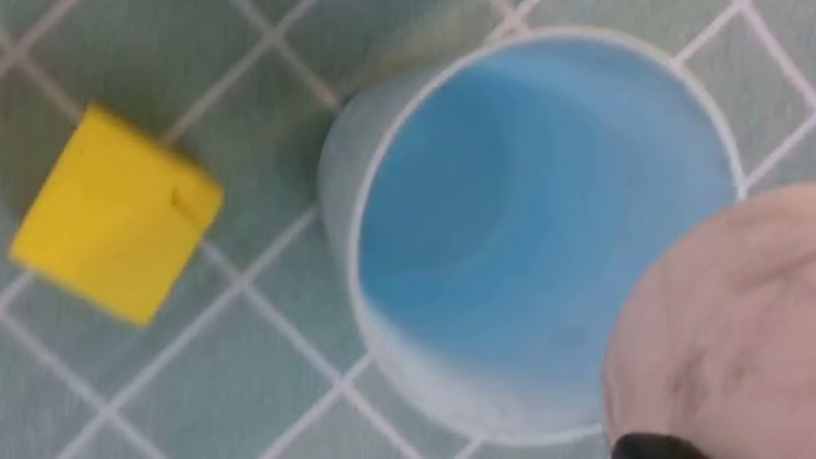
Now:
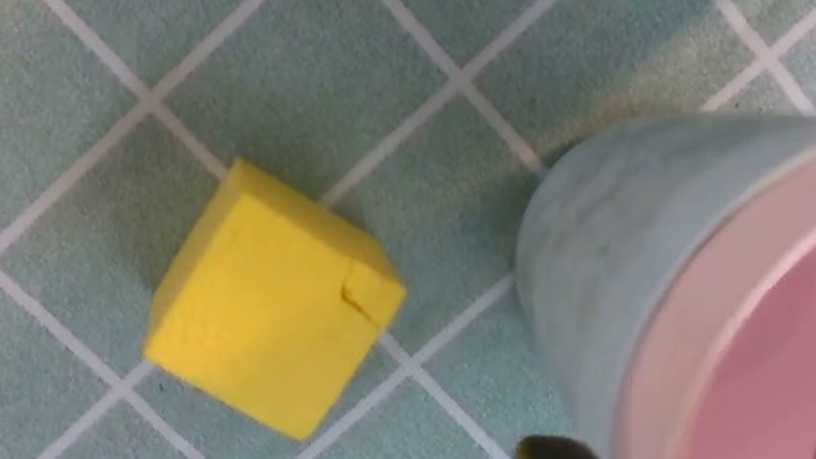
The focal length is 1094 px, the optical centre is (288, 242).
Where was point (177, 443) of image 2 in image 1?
[46, 355]
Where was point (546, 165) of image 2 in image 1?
[342, 106]
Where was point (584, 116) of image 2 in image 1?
[376, 66]
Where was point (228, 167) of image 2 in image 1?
[83, 110]
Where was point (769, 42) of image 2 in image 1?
[515, 5]
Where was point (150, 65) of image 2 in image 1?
[15, 23]
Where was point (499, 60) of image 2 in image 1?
[305, 20]
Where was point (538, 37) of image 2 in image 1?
[336, 1]
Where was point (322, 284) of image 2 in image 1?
[156, 183]
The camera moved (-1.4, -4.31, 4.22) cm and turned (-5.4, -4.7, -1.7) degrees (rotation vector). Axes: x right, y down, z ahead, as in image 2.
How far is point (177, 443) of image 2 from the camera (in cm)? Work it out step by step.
Match in image 1: (46, 355)
Lens distortion: small
With the camera's turn undone = (46, 355) rotated by (5.4, 4.7, 1.7) degrees = (138, 245)
Parallax in y = 245 − 443 = -198 px
Pixels from centre = 245 − 242 = 3 px
Depth = (focal length × move down − pixels from centre × move ahead) ÷ parallax = (1094 × (-4.31) − 3 × 4.22) ÷ (-198) = (-4715.14 − 12.66) ÷ (-198) = -4727.8 ÷ (-198) = 23.9 cm
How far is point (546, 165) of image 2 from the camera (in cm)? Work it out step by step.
Match in image 1: (342, 106)
Lens distortion: small
With the camera's turn undone = (342, 106) rotated by (5.4, 4.7, 1.7) degrees = (440, 1)
Parallax in y = 1 − 165 = -164 px
Pixels from centre = 1 − 242 = -241 px
Depth = (focal length × move down − pixels from centre × move ahead) ÷ parallax = (1094 × (-4.31) − (-241) × 4.22) ÷ (-164) = (-4715.14 − (-1017.02)) ÷ (-164) = -3698.12 ÷ (-164) = 22.5 cm
